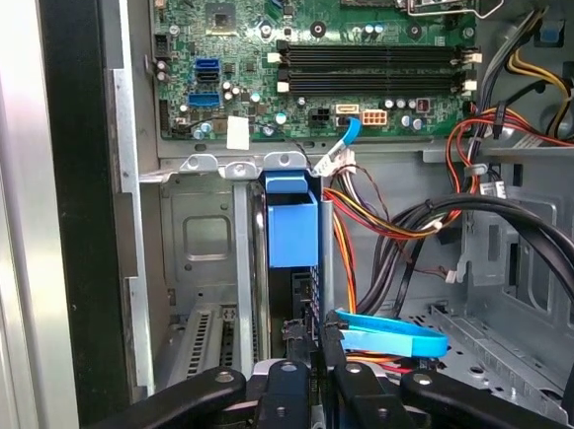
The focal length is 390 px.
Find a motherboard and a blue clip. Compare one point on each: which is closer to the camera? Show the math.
Motherboard: at (296, 44), depth ~ 29.5 cm
Blue clip: at (371, 334), depth ~ 16.5 cm
Compare the depths: 16.5 < 29.5
Answer: blue clip
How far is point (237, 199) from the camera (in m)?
0.164
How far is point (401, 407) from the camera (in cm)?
9.1
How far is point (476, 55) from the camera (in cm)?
29.1
